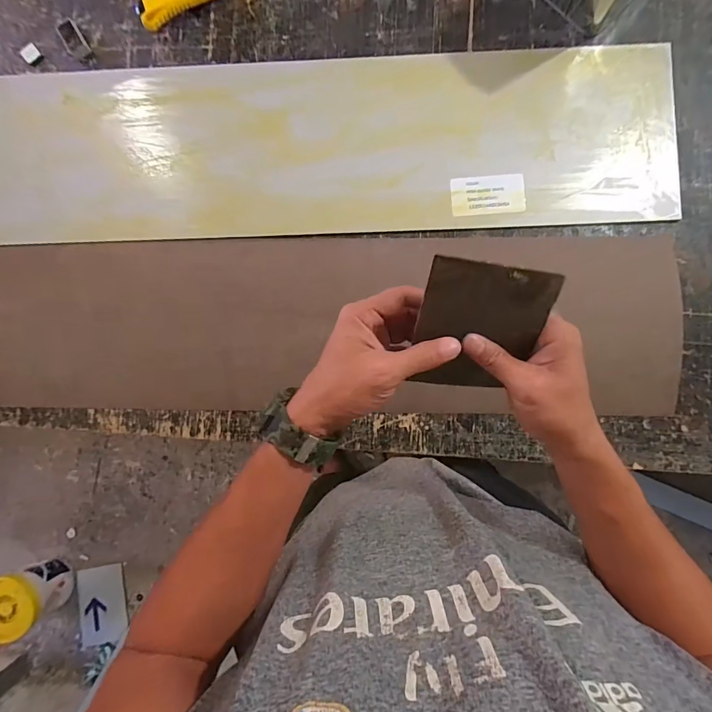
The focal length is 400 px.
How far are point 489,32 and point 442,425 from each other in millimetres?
576

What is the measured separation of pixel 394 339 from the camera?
0.363m

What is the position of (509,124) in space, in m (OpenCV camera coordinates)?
(0.220, -0.330, 0.561)

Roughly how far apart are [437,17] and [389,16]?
0.233 ft

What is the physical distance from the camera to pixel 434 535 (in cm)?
34.9

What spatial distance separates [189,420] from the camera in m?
0.606

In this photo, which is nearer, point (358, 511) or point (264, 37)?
point (358, 511)

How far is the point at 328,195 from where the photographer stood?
1.908ft

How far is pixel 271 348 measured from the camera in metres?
0.587

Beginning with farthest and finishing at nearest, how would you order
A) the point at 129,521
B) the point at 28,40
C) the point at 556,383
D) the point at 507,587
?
the point at 129,521 → the point at 28,40 → the point at 556,383 → the point at 507,587

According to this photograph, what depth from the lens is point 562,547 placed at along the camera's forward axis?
0.371 meters

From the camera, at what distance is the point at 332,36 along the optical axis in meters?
0.598

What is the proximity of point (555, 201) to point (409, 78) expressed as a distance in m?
0.268

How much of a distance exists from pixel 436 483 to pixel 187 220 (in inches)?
19.20

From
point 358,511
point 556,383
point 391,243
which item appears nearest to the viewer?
point 556,383

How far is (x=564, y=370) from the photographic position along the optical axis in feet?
0.967

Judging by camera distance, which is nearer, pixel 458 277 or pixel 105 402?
pixel 458 277

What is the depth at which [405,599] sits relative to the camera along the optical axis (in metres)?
0.292

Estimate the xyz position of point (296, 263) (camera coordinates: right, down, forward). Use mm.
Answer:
(-83, -134, 589)

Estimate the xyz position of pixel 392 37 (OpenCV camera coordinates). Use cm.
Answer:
(5.6, -47.0, 59.1)

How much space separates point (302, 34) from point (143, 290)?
444 millimetres

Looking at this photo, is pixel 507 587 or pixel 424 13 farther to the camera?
pixel 424 13

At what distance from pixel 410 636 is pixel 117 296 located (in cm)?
57.0
